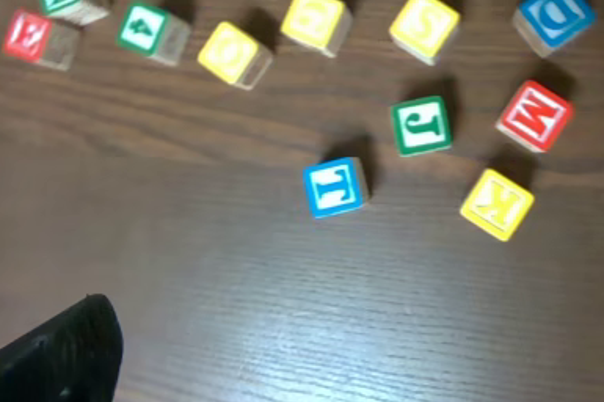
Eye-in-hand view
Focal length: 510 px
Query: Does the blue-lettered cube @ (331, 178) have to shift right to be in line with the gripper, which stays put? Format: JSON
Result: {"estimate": true}
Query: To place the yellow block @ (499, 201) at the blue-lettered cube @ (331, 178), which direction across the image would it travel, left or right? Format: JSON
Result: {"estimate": "left"}
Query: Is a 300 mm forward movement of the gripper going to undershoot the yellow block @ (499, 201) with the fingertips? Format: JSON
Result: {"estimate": false}
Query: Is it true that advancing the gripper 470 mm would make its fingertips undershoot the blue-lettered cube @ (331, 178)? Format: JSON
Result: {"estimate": false}
